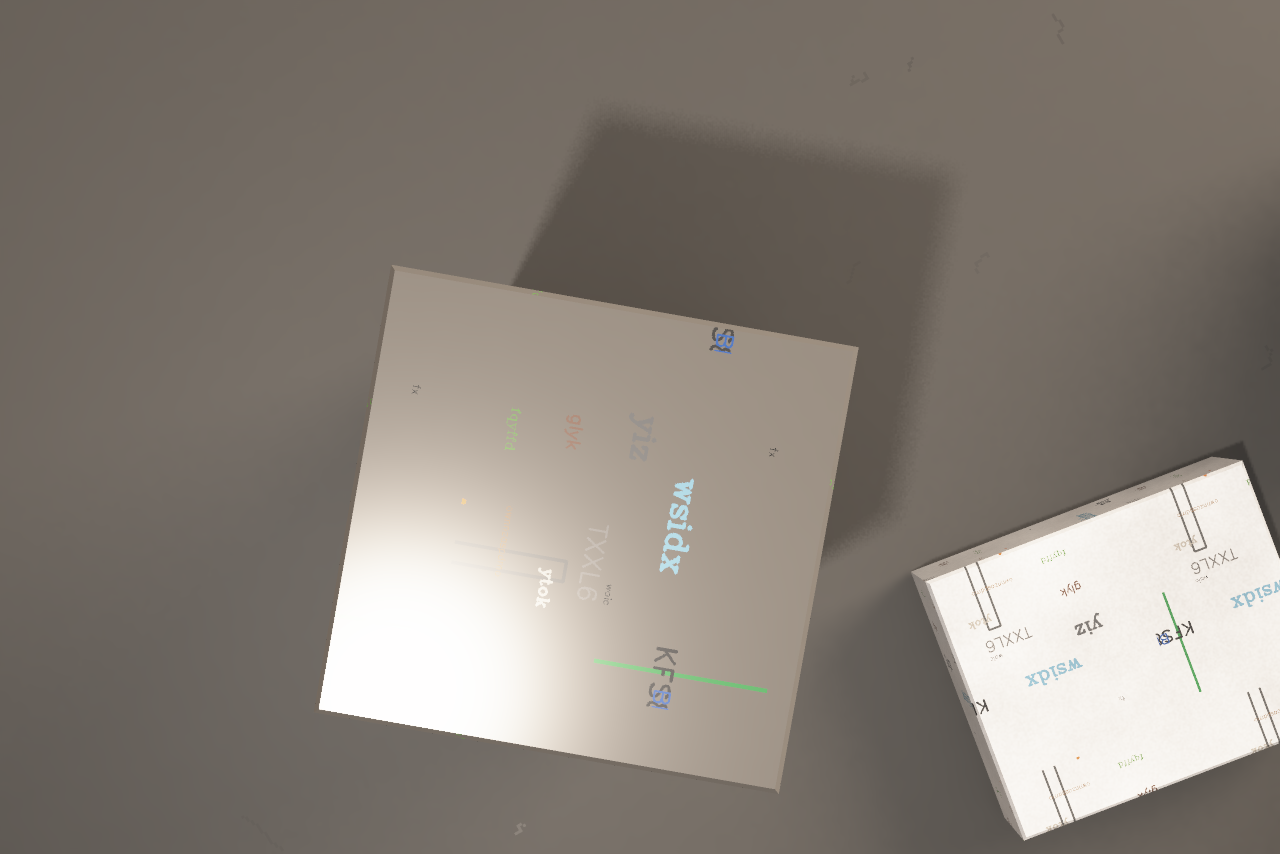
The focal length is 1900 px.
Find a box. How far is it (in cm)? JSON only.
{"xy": [1115, 644], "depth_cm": 47.5}
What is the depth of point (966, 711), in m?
0.496
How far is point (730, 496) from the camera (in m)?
0.290
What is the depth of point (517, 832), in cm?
50.3
